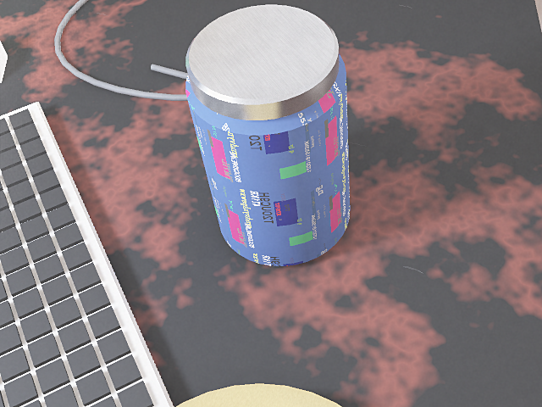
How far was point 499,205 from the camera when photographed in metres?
0.487

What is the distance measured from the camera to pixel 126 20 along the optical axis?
664 mm

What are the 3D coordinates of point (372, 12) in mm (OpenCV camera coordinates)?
(88, -167, 635)

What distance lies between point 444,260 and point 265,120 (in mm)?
164

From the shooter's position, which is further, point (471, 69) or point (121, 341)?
point (471, 69)

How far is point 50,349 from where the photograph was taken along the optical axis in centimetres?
43.2

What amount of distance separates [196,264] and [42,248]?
0.102 m

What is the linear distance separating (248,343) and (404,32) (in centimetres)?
31.3

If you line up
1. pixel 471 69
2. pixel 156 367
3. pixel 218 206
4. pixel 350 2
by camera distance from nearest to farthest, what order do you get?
1. pixel 156 367
2. pixel 218 206
3. pixel 471 69
4. pixel 350 2

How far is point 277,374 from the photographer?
42.5cm

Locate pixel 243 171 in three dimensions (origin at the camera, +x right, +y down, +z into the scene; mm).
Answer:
(-15, -18, 401)

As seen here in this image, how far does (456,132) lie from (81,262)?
28.1 cm

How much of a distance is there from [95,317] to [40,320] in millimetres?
35

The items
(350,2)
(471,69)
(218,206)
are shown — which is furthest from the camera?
(350,2)

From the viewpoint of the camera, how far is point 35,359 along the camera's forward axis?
0.429 m

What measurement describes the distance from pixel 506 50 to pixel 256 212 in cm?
28.5

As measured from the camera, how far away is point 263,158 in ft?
1.275

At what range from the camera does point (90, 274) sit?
464 mm

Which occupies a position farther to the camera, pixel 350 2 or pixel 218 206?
pixel 350 2

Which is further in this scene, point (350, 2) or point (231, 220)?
point (350, 2)

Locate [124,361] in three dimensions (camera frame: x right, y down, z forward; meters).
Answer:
(-0.085, 0.092, 0.422)

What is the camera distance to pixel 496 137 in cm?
52.6

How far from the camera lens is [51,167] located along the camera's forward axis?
53.0cm
